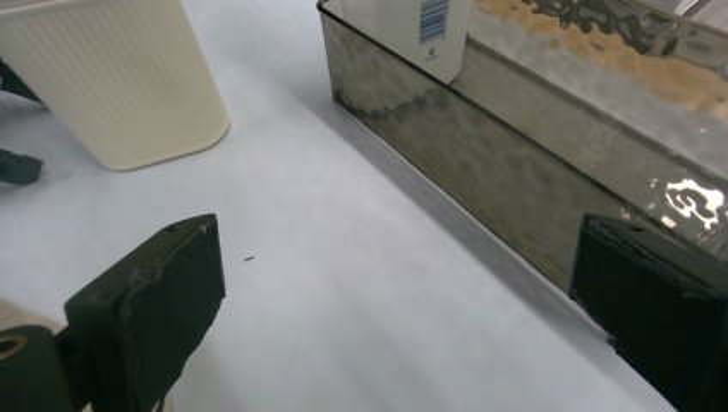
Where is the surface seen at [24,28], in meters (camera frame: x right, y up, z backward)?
(-0.167, 0.088, -0.184)

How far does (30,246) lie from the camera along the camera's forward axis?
233 mm

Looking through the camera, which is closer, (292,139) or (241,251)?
(241,251)

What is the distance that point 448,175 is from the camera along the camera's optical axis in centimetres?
22.6

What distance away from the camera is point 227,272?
0.715ft

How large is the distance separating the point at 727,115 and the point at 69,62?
380 mm

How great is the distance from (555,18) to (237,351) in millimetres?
309

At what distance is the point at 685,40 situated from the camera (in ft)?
0.725

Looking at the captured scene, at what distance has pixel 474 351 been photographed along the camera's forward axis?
0.615ft

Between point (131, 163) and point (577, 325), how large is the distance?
0.977ft

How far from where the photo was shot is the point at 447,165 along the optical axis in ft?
0.725

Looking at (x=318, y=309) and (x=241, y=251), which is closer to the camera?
(x=318, y=309)

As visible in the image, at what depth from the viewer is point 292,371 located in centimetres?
18.5

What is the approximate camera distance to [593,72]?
273mm

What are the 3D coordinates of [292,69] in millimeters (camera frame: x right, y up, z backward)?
(-62, 120, -328)

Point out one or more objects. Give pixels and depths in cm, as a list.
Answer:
- cream ribbed bottle (115, 78): 21.4 cm
- dark metal tray (481, 162): 19.4 cm

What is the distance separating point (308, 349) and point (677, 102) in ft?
0.905

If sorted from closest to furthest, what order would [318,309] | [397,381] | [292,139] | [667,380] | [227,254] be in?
1. [667,380]
2. [397,381]
3. [318,309]
4. [227,254]
5. [292,139]
